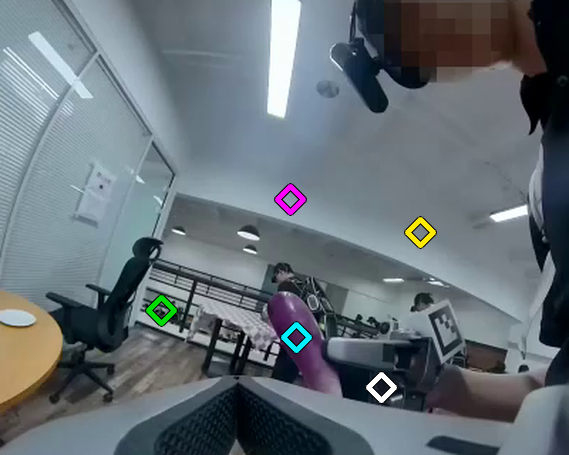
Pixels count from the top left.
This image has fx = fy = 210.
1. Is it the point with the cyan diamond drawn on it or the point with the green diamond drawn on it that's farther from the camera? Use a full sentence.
Between the point with the cyan diamond drawn on it and the point with the green diamond drawn on it, the more distant from the lens is the point with the green diamond drawn on it.
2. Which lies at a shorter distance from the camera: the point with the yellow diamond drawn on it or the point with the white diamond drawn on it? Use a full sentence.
Weighing the point with the yellow diamond drawn on it against the point with the white diamond drawn on it for camera distance, the nearer is the point with the white diamond drawn on it.
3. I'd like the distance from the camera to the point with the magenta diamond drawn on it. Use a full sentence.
Measured from the camera, the point with the magenta diamond drawn on it is 3.19 m away.
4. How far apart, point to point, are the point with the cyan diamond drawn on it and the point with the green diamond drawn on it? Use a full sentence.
The point with the cyan diamond drawn on it and the point with the green diamond drawn on it are 3.88 m apart.
